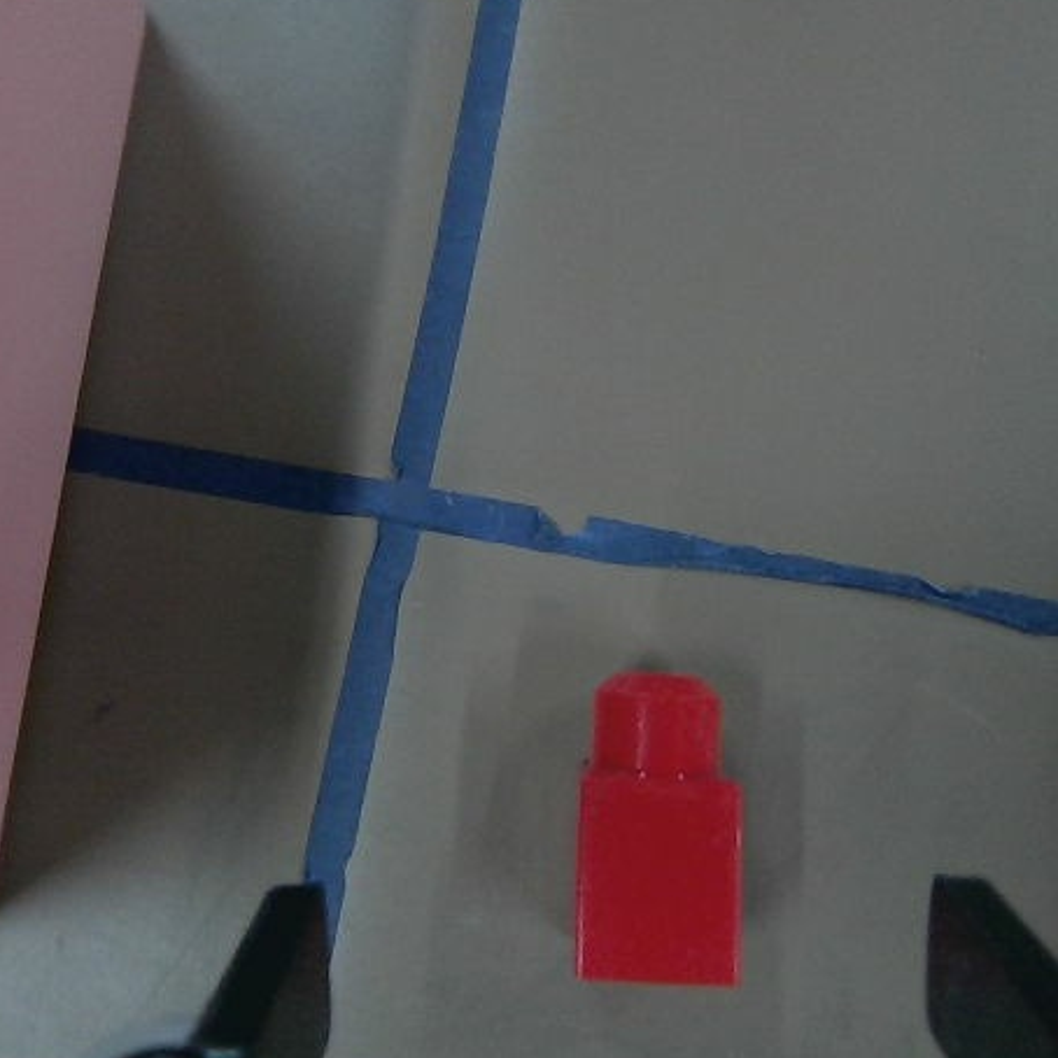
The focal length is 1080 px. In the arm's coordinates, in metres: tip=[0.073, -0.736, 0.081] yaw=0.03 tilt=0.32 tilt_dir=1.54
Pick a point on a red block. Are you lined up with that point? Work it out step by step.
Red block: pixel (660, 814)
Where the gripper would land: (603, 880)
Error right in the image: about 0.011 m
Error up in the image: about 0.012 m
Image right, in the arm's axes = (cos(yaw), sin(yaw)) = (cos(0.03), sin(0.03)) = (1.000, 0.030)
Image up, in the arm's axes = (-sin(yaw), cos(yaw)) = (-0.030, 1.000)
Move = error right * image right + error up * image up = 0.011 * (1.000, 0.030) + 0.012 * (-0.030, 1.000) = (0.011, 0.012) m
Goal = tip + move = (0.073, -0.736) + (0.011, 0.012) = (0.084, -0.724) m
Length of the move = sqrt(0.011^2 + 0.012^2) = 0.016 m
Lined up (within 0.02 m)? 0.016 < 0.02, so yes
